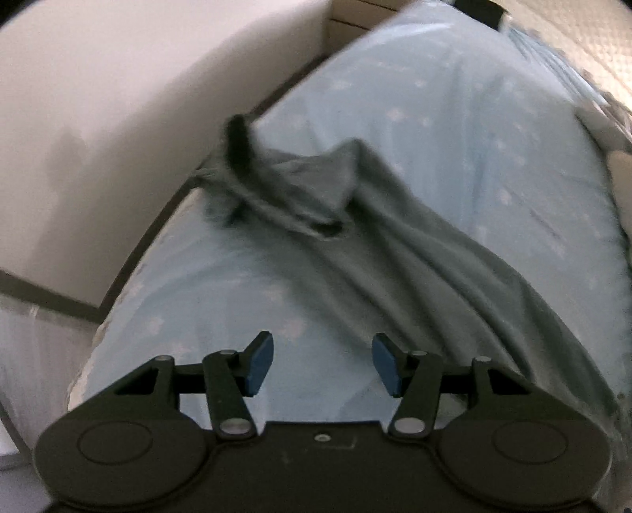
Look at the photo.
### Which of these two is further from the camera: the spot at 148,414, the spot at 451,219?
the spot at 451,219

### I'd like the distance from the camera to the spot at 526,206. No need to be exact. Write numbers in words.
forty-two centimetres

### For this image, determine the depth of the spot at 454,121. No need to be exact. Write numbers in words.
forty-seven centimetres

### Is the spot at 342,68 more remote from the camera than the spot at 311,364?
yes

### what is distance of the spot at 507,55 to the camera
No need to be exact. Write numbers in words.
sixty-two centimetres

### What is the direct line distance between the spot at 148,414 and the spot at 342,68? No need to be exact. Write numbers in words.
sixty-three centimetres

